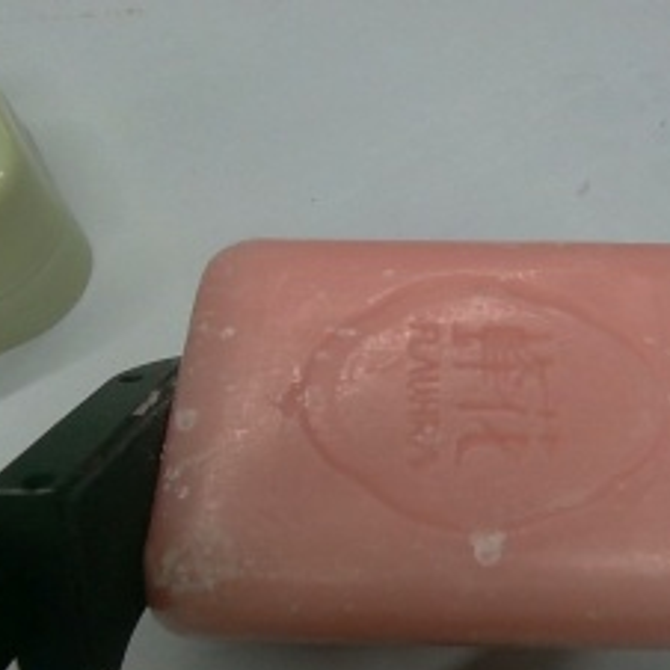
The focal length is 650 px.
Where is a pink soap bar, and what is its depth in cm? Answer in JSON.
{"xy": [478, 463], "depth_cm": 7.1}
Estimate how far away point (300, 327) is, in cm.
8.0
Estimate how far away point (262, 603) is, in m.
0.066
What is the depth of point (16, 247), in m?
0.127
